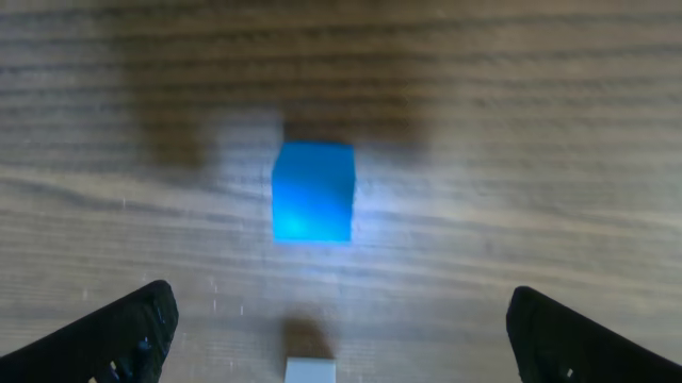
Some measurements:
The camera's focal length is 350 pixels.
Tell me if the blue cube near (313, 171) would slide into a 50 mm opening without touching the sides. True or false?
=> true
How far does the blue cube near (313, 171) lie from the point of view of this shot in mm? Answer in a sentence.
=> From where the picture was taken, the blue cube near (313, 171) is about 110 mm away.
